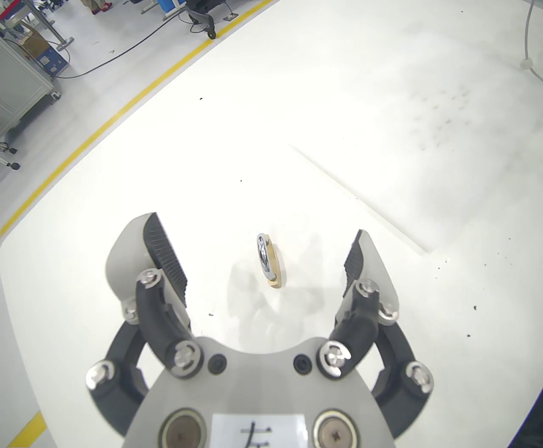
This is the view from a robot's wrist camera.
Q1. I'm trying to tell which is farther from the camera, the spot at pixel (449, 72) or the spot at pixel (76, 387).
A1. The spot at pixel (449, 72)

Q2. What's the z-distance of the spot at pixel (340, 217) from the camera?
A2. 207 mm

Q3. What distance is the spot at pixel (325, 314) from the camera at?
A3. 181 mm

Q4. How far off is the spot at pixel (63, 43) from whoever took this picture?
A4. 2471 mm

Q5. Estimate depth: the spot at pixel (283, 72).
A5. 297 mm

